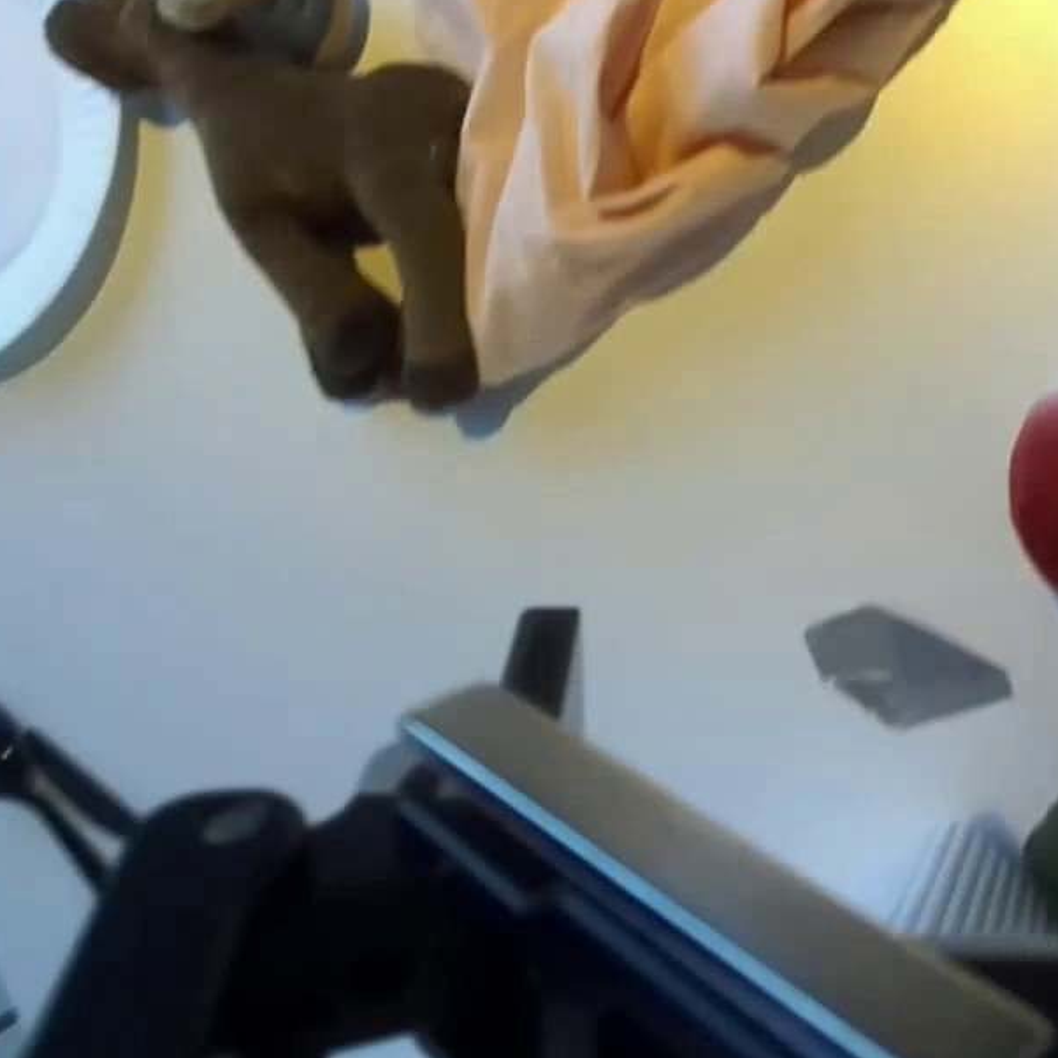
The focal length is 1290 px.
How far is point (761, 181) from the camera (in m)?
0.453
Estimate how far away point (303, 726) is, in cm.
57.6
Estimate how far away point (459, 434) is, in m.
0.533
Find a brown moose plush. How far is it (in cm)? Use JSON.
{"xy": [326, 141], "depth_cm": 47.3}
